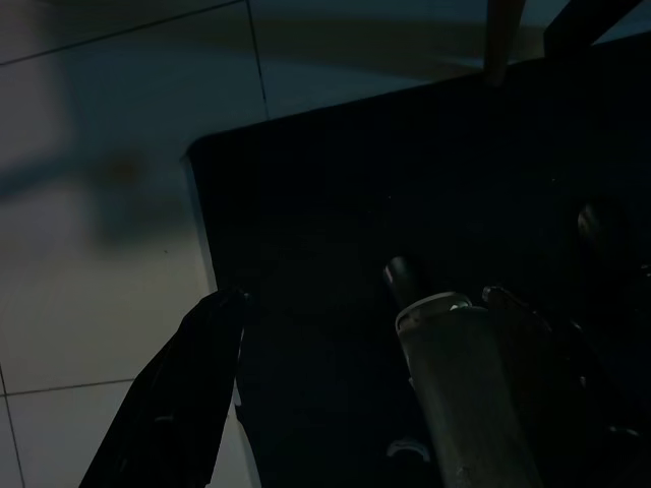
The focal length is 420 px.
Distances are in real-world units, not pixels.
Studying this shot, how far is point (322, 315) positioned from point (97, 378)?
0.42m

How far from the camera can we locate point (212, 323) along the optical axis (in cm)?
8.8

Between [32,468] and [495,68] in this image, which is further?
[32,468]

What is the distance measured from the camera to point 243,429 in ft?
2.19

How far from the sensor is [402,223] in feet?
2.06

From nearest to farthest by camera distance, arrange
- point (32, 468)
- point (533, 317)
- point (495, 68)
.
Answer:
1. point (533, 317)
2. point (495, 68)
3. point (32, 468)

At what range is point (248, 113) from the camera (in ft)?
2.16

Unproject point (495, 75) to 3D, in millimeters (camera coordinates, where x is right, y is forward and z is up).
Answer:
(229, 565, 228)

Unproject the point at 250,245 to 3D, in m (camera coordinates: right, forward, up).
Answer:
(-0.127, 0.657, -0.007)

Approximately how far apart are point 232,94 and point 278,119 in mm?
89

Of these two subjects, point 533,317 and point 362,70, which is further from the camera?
point 362,70

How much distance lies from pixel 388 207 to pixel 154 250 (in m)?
0.39

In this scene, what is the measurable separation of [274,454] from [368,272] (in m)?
0.34

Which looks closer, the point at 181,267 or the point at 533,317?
the point at 533,317

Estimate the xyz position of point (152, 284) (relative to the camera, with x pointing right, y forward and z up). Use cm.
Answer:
(-29.9, 68.7, -7.3)

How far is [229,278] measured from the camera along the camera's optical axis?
667 mm

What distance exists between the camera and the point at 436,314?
290mm

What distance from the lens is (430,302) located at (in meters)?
0.31

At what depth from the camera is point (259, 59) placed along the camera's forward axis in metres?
0.66

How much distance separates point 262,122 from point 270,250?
204mm

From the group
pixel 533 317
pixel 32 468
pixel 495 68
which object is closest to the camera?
pixel 533 317

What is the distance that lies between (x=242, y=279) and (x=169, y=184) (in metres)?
0.20

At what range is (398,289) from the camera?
0.63 meters
